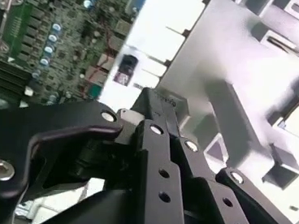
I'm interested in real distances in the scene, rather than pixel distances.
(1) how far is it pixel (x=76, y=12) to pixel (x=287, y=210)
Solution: 416 millimeters
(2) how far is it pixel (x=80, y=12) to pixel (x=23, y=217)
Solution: 203 millimeters
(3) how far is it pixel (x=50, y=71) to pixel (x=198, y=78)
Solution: 169 millimeters
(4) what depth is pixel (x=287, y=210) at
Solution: 496 millimeters from the camera.
